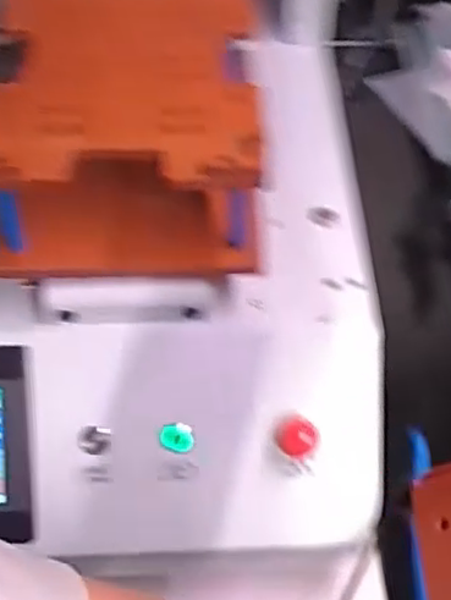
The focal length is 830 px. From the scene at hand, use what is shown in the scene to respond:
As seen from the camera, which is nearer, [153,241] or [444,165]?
[153,241]

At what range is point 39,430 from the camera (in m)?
0.601

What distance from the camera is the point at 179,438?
598 mm

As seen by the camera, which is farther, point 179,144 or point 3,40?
point 3,40

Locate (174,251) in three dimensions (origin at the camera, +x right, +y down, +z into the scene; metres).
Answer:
(-0.036, -0.034, 0.583)

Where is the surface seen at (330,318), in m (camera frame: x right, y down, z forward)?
(0.079, 0.014, 0.617)

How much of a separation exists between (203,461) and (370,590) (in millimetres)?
182

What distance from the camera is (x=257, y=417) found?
1.976 feet

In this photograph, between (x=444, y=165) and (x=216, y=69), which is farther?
(x=444, y=165)

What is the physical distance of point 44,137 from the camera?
550 mm

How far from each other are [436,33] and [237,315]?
39.5cm

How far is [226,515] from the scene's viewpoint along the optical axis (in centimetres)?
60.8

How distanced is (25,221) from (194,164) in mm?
145

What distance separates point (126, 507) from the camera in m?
0.607

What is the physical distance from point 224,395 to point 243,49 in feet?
1.047

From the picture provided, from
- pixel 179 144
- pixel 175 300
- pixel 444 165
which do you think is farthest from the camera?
pixel 444 165

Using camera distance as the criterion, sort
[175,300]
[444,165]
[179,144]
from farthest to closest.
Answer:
[444,165], [175,300], [179,144]

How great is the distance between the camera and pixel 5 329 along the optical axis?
1.972 feet

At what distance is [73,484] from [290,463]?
15.9 cm

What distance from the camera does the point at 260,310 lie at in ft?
1.965

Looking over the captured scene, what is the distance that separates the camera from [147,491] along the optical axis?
60.6cm

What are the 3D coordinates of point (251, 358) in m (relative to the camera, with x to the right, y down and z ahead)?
(0.019, 0.043, 0.599)

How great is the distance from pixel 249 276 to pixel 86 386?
0.142 meters
